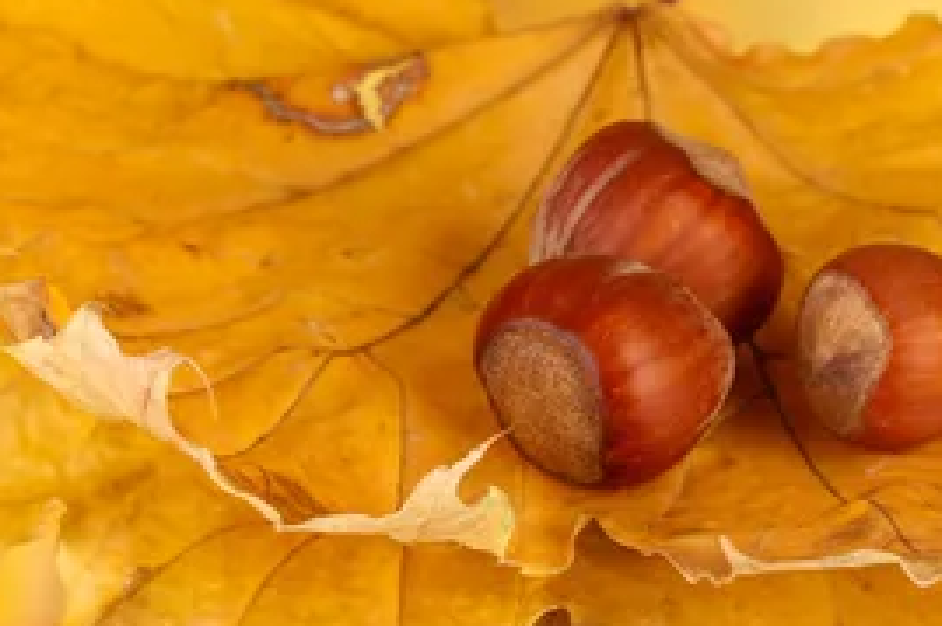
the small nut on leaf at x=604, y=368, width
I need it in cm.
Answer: Best guess: 1.9 cm.
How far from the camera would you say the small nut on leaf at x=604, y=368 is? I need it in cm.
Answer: That's 27.0 cm.
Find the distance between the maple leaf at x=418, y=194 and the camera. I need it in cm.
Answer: Its depth is about 30.8 cm.
